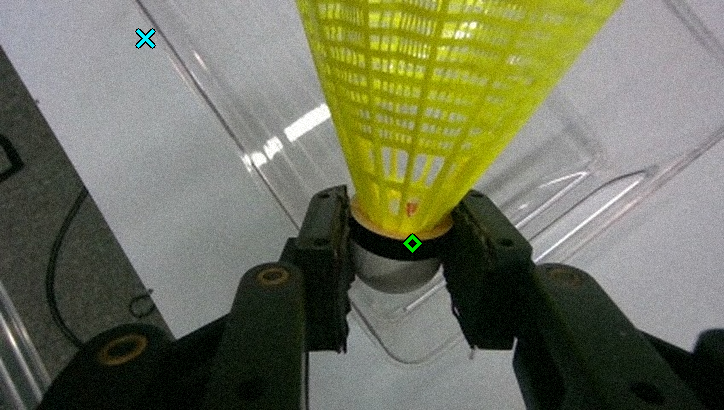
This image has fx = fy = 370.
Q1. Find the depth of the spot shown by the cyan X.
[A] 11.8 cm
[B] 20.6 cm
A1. [B] 20.6 cm

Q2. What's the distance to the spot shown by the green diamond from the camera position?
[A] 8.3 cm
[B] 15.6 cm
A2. [A] 8.3 cm

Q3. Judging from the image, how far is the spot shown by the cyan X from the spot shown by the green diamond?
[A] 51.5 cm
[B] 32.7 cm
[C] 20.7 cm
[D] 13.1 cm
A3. [C] 20.7 cm

